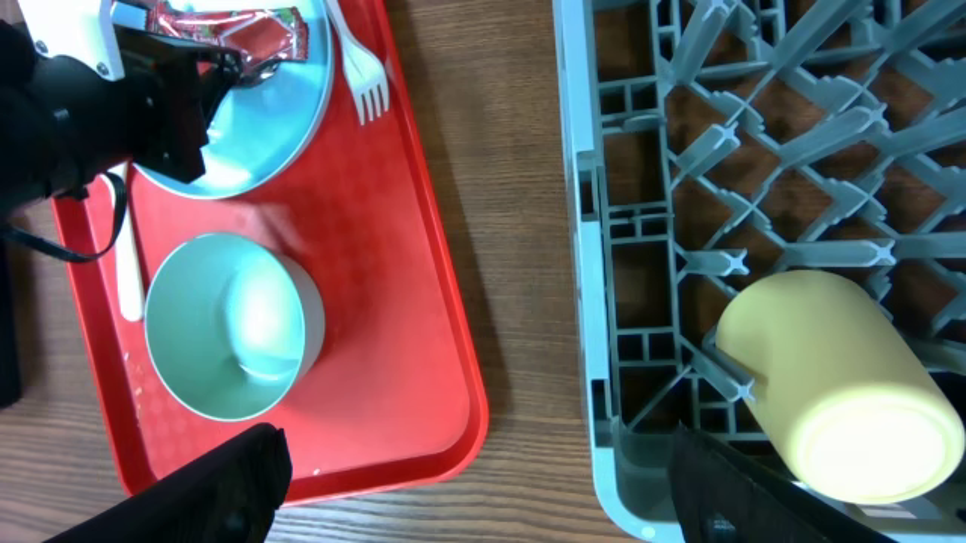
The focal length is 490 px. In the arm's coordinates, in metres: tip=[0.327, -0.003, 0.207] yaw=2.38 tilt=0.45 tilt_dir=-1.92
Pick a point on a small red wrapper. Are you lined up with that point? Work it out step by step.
Small red wrapper: at (266, 32)
Spot straight below the gripper: (545, 318)
Gap right in the picture ≈ -0.180 m
Gap up in the picture ≈ 0.186 m
Picture right, in the arm's axes = (cos(yaw), sin(yaw)) = (cos(2.38), sin(2.38)) = (-0.724, 0.690)
Picture up, in the arm's axes = (-sin(yaw), cos(yaw)) = (-0.690, -0.724)
Move = gap right × picture right + gap up × picture up = -0.180 × (-0.724, 0.690) + 0.186 × (-0.690, -0.724) = (0.002, -0.259) m
Goal = tip + move = (0.327, -0.003) + (0.002, -0.259) = (0.329, -0.262) m
Length of the move = √(0.002² + (-0.259)²) = 0.259 m
Lined up (within 0.02 m)? 0.259 ≥ 0.02, so no
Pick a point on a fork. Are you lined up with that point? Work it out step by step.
Fork: at (364, 70)
Spot straight below the gripper: (545, 318)
Gap right in the picture ≈ -0.116 m
Gap up in the picture ≈ 0.161 m
Picture right, in the arm's axes = (cos(yaw), sin(yaw)) = (cos(2.38), sin(2.38)) = (-0.724, 0.690)
Picture up, in the arm's axes = (-sin(yaw), cos(yaw)) = (-0.690, -0.724)
Move = gap right × picture right + gap up × picture up = -0.116 × (-0.724, 0.690) + 0.161 × (-0.690, -0.724) = (-0.027, -0.197) m
Goal = tip + move = (0.327, -0.003) + (-0.027, -0.197) = (0.300, -0.200) m
Length of the move = √((-0.027)² + (-0.197)²) = 0.199 m
Lined up (within 0.02 m)? 0.199 ≥ 0.02, so no
